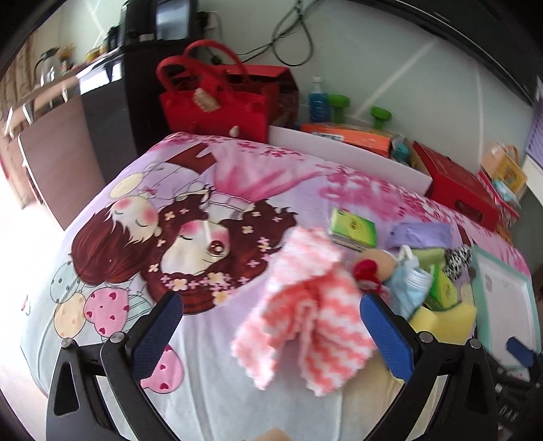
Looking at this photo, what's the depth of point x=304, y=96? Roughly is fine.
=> Estimated at 0.61 metres.
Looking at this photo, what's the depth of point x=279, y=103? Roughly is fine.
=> Estimated at 0.46 metres.
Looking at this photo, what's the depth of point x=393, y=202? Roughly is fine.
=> Estimated at 0.34 metres.
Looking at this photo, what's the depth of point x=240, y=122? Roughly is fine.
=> Estimated at 0.43 metres.
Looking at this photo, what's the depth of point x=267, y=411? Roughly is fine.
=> Estimated at 0.13 metres.
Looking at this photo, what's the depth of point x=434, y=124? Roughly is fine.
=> Estimated at 0.49 metres.
